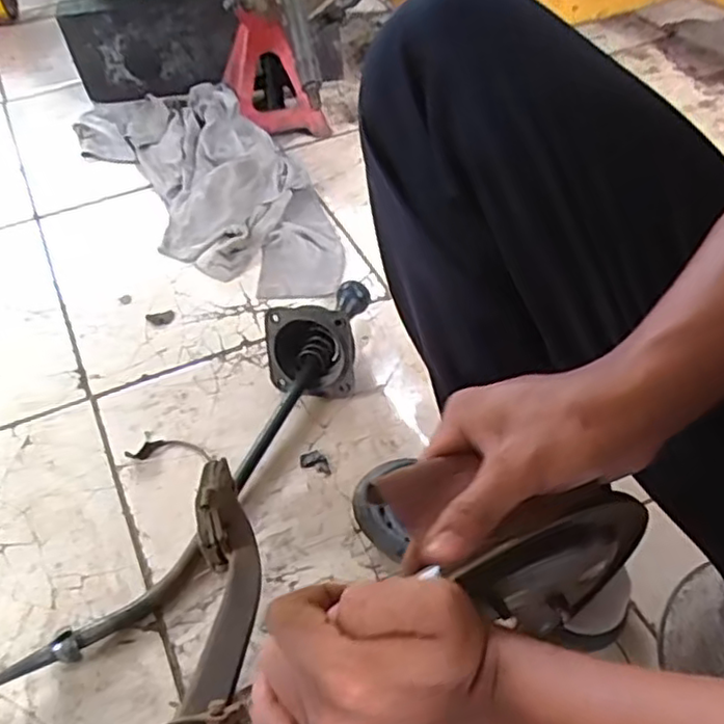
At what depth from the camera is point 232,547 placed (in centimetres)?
58.1

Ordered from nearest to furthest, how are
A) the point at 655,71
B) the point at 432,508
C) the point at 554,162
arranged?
the point at 432,508
the point at 554,162
the point at 655,71

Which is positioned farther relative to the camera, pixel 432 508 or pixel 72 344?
pixel 72 344

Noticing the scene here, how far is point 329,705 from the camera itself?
11.08 inches

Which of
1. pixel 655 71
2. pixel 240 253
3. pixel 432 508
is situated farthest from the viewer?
pixel 655 71

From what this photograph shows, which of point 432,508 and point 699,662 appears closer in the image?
point 432,508

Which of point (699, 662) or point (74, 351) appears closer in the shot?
point (699, 662)

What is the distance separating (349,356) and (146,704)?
40.5 cm

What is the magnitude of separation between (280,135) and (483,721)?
1.03 meters

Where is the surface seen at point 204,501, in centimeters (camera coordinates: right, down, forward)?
(-13.5, 11.9, 57.1)

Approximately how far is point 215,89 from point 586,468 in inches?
39.01

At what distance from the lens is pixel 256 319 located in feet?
2.92

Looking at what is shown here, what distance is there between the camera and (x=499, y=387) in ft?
1.17

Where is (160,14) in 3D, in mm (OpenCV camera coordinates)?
(-323, -551, 1145)

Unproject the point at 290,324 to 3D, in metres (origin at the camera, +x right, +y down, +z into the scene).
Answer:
(-0.081, -0.040, 0.776)

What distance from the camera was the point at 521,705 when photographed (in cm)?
28.9

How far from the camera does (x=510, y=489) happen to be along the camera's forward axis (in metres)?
0.33

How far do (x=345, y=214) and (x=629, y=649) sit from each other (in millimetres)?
689

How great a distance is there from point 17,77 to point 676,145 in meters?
1.29

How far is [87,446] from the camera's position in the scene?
75.4 centimetres

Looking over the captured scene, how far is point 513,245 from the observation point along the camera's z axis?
44.5 cm

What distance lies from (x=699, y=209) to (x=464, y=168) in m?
0.14

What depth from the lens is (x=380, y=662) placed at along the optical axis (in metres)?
0.28
